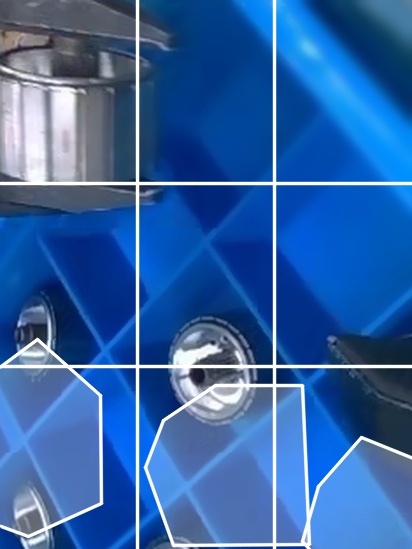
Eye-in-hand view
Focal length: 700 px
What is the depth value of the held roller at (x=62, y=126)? 5.7 inches
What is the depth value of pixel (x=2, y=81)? 5.8 inches
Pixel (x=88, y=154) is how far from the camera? 6.1 inches
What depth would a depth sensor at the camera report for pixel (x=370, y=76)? 6.2 inches
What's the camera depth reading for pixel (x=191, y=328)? 8.9 inches
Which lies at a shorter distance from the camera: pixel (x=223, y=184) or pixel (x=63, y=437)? pixel (x=223, y=184)
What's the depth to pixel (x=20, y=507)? 11.1 inches
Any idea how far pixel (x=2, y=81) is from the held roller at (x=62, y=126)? 0.6 inches
